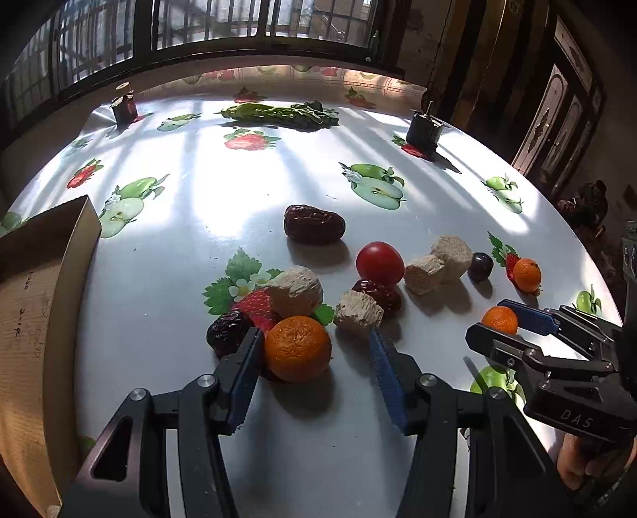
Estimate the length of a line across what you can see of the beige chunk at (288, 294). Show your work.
Physical size ≈ 2.8 cm
Endpoints: (270, 301), (320, 284)
Size in pixels = √((320 − 270)² + (301 − 284)²) = 53 px
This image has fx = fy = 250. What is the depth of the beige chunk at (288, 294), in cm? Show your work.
Distance from the camera = focal length × physical size / size in pixels = 250 × 2.8 / 53 = 13.2 cm
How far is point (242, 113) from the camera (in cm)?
31.6
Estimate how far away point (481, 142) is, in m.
1.04
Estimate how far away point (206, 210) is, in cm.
18.7
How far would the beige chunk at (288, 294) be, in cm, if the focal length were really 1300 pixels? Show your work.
Distance from the camera = focal length × physical size / size in pixels = 1300 × 2.8 / 53 = 68.7 cm
